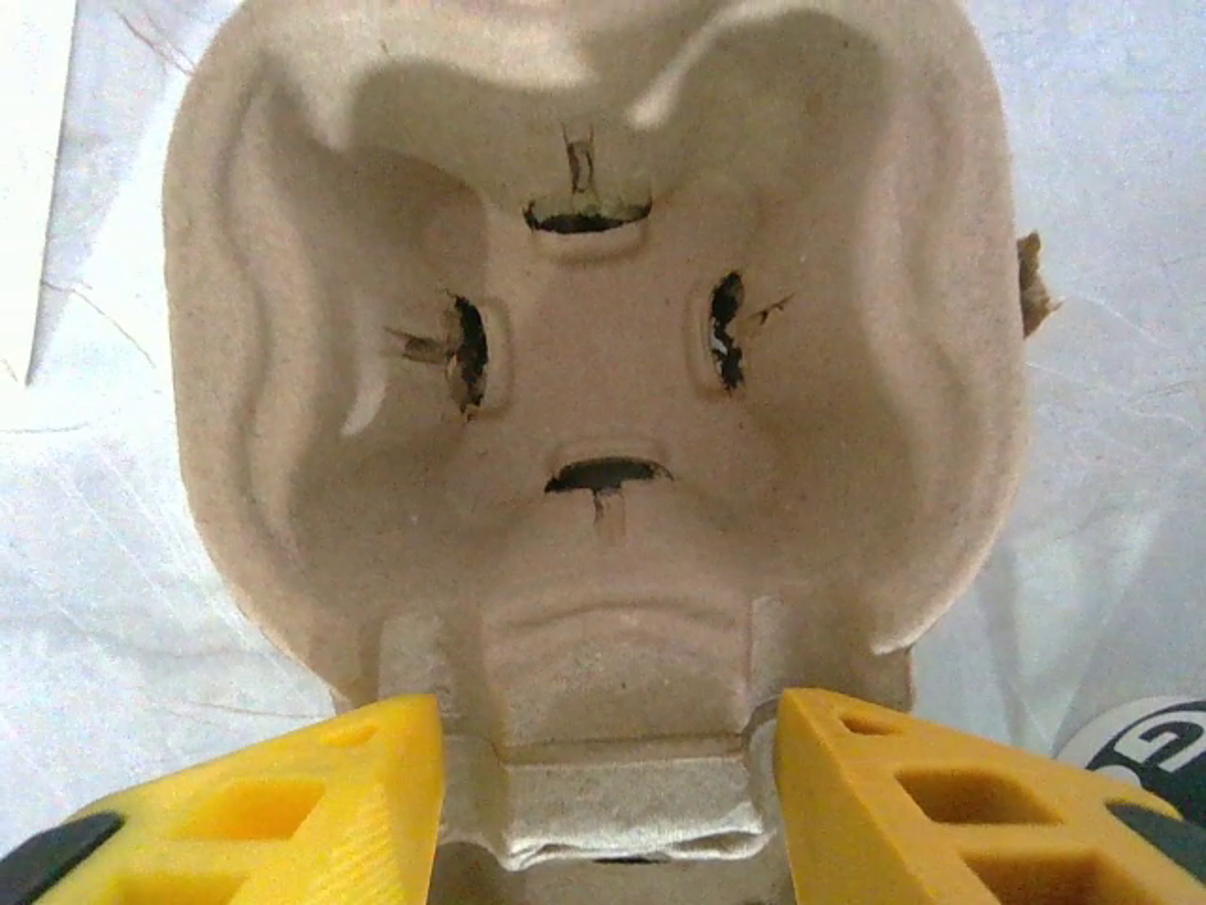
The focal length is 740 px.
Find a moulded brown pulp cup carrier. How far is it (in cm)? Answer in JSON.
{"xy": [596, 321], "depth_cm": 13.4}
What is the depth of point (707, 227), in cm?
13.1
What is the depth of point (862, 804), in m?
0.07
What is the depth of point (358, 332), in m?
0.11
